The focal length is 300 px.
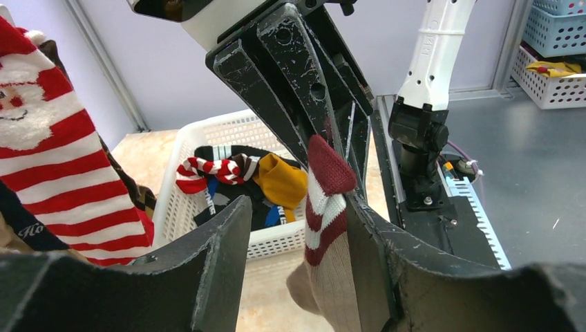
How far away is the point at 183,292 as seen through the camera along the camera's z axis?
0.207 feet

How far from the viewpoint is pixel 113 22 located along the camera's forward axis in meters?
0.755

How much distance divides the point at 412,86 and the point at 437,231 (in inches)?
8.94

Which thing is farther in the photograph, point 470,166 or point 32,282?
point 470,166

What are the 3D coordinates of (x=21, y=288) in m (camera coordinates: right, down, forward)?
(-0.030, 0.013, 0.032)

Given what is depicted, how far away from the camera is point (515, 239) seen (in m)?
0.430

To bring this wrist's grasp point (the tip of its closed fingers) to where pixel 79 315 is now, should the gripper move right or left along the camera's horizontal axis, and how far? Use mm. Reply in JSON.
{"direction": "left", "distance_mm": 29}

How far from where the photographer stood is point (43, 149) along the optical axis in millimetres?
210

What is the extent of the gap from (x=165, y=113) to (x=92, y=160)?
0.748 meters

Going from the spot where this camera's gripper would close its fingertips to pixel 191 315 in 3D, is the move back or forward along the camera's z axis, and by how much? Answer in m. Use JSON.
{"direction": "back", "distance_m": 0.081}

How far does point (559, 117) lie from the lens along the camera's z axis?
62.3 cm

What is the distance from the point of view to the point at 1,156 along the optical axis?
20.7 cm

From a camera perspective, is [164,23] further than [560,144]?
Yes

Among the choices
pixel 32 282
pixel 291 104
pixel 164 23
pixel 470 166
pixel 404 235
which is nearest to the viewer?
pixel 32 282

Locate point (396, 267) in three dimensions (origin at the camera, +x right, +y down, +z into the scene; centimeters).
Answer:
(2.4, 2.5, 7.3)

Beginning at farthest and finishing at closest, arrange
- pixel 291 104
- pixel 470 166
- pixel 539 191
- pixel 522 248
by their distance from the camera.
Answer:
pixel 470 166, pixel 539 191, pixel 522 248, pixel 291 104

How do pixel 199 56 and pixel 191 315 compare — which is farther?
pixel 199 56

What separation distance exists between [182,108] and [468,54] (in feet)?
2.581

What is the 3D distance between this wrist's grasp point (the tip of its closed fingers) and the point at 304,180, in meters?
0.366

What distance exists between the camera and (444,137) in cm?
47.1

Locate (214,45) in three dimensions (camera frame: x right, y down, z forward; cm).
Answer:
(-4.7, -6.8, 16.8)

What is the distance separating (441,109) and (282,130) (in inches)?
14.36

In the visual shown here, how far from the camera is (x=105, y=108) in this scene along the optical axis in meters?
0.825

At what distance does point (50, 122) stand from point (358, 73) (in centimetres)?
21.3

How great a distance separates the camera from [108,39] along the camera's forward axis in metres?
0.785

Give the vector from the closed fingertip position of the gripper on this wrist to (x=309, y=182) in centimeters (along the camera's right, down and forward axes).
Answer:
(0.6, -1.1, 0.1)

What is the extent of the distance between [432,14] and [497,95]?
0.435 m
